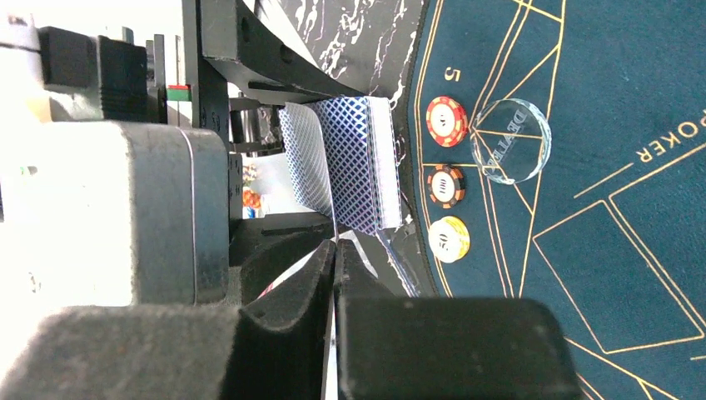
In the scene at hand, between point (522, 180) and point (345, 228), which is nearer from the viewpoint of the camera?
point (345, 228)

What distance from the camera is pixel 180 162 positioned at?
7.0 cm

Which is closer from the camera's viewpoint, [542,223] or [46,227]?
[46,227]

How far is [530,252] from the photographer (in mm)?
276

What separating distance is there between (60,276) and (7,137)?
0.03 meters

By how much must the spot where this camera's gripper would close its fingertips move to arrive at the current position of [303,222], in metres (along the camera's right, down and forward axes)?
(-0.018, -0.008, 0.040)

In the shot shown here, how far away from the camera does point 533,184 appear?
264 millimetres

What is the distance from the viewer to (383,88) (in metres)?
0.40

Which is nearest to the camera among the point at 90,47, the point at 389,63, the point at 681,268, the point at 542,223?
the point at 90,47

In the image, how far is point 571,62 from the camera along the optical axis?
227mm

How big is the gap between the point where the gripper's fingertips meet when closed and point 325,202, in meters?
0.06

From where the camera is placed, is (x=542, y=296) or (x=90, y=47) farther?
(x=542, y=296)

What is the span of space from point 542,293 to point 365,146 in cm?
20.1

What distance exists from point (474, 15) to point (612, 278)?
0.705 feet

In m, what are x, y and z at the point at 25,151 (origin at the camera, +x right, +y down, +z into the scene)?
(-0.059, -0.009, 0.064)

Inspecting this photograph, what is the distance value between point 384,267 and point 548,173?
0.844 feet

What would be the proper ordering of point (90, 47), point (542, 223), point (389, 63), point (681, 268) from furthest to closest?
point (389, 63)
point (542, 223)
point (681, 268)
point (90, 47)

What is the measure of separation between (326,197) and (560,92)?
0.17 meters

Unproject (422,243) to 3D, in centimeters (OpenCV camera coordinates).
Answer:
(7.4, 4.3, 38.8)

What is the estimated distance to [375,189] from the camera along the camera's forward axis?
0.546 ft

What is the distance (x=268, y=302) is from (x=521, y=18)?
26.4 cm

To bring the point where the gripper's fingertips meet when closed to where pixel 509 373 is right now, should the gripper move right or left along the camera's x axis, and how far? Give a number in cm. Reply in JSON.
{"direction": "right", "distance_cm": 2.1}

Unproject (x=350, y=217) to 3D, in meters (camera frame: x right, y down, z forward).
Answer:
(-0.002, 0.007, 0.182)

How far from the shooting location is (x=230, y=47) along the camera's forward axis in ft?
0.38

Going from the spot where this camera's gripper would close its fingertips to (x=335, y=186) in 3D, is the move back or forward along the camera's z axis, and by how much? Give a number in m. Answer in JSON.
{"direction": "forward", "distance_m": 0.038}

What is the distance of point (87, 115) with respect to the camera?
64 mm

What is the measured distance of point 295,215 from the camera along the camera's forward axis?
0.21m
